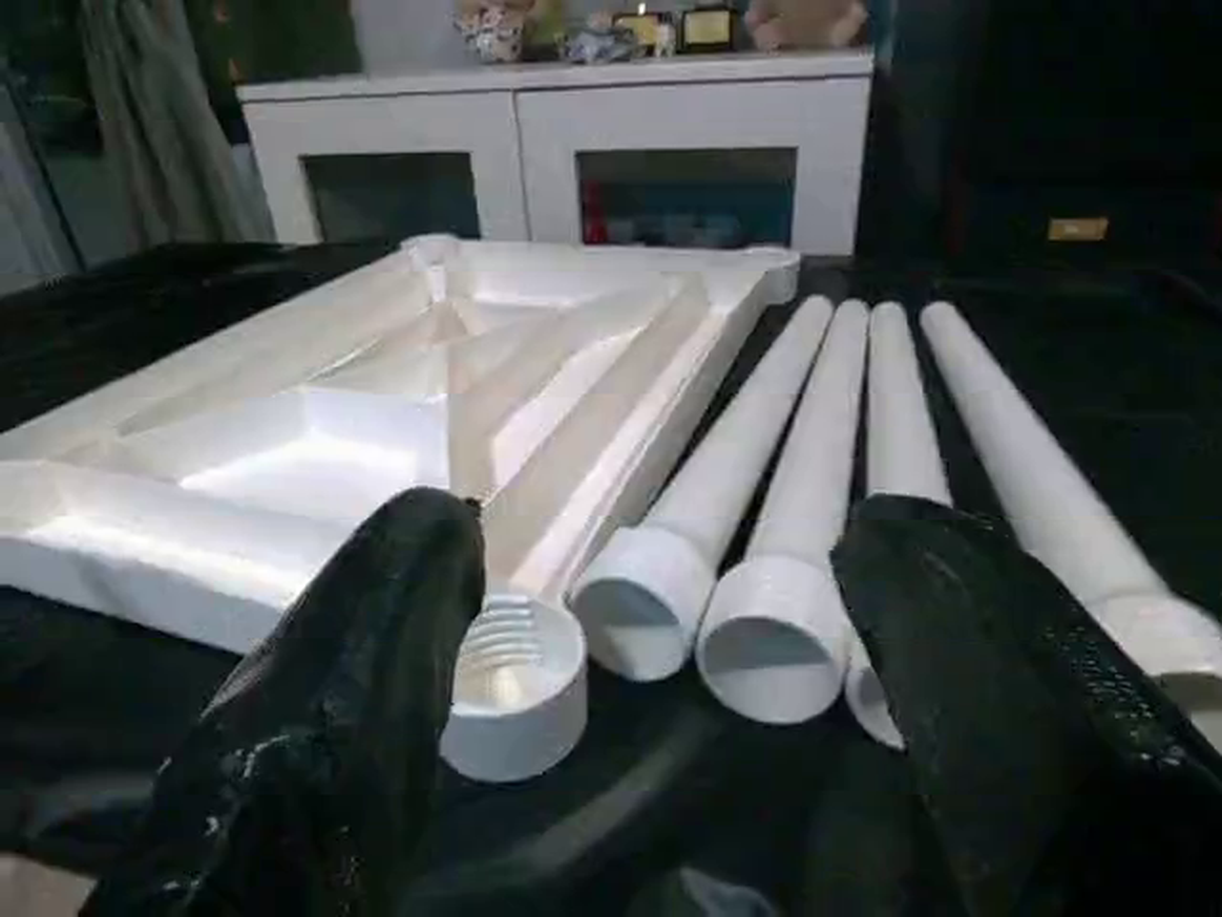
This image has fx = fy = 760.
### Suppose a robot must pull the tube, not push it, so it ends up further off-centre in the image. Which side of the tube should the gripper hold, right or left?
right

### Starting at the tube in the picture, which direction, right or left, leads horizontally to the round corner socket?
left

